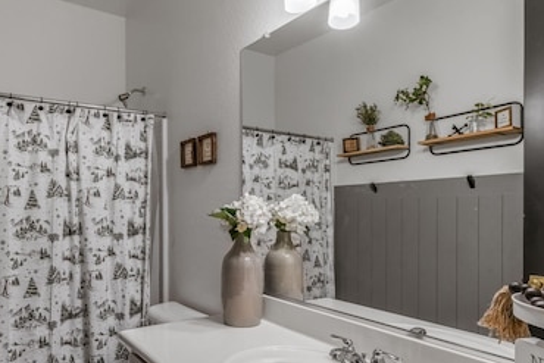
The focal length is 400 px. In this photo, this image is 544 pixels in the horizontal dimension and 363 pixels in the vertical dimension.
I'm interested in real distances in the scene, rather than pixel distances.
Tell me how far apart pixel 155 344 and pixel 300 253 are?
0.63 meters

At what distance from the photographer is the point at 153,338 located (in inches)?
51.8

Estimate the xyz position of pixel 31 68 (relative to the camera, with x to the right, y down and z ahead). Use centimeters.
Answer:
(-154, -72, 248)

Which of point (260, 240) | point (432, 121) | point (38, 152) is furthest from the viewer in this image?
point (38, 152)

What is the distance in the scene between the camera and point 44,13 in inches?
101

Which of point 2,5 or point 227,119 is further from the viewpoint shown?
point 2,5

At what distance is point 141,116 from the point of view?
230 centimetres

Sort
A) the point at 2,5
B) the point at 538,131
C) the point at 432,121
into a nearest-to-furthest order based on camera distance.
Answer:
the point at 538,131 < the point at 432,121 < the point at 2,5

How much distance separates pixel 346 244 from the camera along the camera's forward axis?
1376 millimetres

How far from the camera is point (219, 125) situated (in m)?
1.90

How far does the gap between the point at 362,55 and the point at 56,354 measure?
198 centimetres

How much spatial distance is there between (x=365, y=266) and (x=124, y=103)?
6.96 ft

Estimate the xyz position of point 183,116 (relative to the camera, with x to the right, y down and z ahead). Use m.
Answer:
(-0.50, -0.35, 2.20)

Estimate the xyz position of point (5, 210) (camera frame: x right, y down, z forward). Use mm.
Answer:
(-1316, 143, 1833)

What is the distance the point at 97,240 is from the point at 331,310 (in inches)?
53.5

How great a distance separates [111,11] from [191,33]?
106 centimetres

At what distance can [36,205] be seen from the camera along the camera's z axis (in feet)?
6.31

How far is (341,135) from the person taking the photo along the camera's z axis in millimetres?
1382

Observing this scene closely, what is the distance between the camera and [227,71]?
1.86 metres

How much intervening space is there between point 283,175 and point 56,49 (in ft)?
6.45

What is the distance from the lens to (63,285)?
1.96 metres

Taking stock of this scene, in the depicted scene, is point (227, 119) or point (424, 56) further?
point (227, 119)

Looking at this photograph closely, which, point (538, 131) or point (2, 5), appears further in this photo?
point (2, 5)
